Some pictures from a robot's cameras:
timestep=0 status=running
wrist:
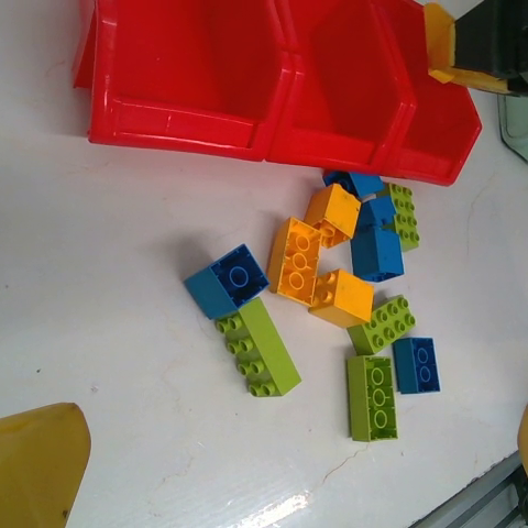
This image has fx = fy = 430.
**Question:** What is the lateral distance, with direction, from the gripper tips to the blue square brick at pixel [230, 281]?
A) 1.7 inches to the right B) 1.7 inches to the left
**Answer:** B

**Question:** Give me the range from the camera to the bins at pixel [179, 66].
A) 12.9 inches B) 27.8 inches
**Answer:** A

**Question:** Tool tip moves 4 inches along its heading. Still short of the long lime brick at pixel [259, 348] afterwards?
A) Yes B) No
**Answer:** A

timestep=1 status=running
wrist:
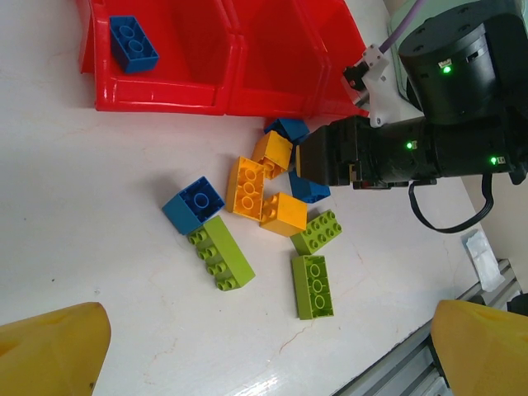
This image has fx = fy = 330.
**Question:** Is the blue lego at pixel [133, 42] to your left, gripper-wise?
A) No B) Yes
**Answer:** B

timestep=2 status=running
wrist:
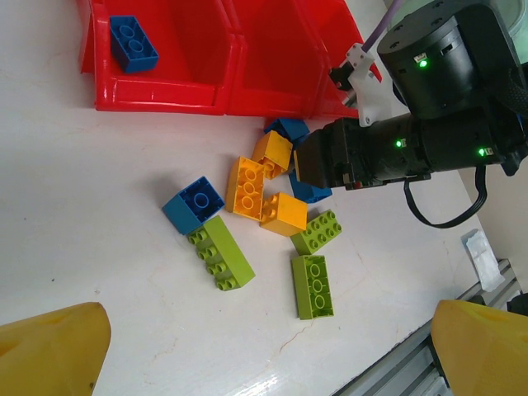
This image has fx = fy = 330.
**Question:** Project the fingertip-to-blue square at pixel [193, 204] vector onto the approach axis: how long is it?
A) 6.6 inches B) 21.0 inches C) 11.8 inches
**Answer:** A

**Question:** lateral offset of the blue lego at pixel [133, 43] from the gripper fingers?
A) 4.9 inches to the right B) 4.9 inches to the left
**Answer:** B

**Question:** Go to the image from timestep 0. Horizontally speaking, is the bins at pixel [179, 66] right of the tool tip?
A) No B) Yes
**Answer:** A

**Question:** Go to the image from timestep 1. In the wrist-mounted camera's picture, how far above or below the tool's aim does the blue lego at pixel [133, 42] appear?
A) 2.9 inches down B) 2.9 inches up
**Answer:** B

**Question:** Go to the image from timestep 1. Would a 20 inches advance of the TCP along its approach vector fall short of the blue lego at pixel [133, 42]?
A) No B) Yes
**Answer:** A

